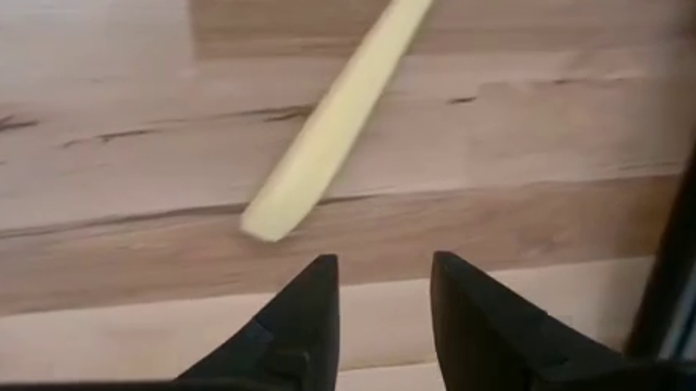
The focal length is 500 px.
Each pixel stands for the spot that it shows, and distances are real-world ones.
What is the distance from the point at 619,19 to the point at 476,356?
16.3 centimetres

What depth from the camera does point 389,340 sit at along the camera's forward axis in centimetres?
24.2

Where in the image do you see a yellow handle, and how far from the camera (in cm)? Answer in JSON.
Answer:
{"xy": [341, 115], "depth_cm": 17.7}

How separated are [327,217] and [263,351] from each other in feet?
0.463

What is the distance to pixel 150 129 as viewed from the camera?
0.574 feet

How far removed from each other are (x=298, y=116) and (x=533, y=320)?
128mm

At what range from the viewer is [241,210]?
0.196 meters

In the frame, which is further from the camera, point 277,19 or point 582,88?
point 582,88

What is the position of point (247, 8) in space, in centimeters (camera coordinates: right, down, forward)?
(-3.3, -6.1, 16.2)

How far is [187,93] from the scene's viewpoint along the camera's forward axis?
17.1cm

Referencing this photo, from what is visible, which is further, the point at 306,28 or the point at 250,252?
the point at 250,252

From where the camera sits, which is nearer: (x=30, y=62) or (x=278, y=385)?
(x=278, y=385)

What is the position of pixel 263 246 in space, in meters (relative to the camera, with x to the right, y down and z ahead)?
(-0.035, 0.021, 0.206)

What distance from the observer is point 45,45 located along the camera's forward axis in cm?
15.6

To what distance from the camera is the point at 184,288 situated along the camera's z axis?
209mm

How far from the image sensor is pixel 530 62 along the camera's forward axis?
7.40 inches

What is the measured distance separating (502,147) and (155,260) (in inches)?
5.81

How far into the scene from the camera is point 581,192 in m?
0.220
